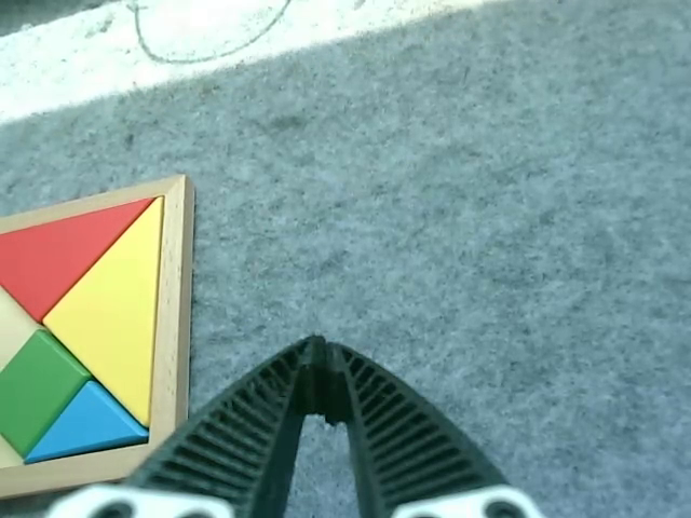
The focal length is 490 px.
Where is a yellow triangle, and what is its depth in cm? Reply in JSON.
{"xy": [104, 318], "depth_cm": 18.6}
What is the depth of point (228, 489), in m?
0.079
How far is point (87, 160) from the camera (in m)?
0.239
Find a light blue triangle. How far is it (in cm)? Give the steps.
Location: (94, 423)
Opposite edges: (76, 393), (87, 451)
Apparent span = sqrt((87 - 76)^2 + (451 - 393)^2) = 59 px
Physical span: about 2.1 cm
Depth = focal length * physical span / apparent span = 490 * 2.1 / 59 = 17.4 cm
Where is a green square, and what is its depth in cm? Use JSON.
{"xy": [44, 377], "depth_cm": 18.1}
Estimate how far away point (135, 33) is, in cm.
27.5
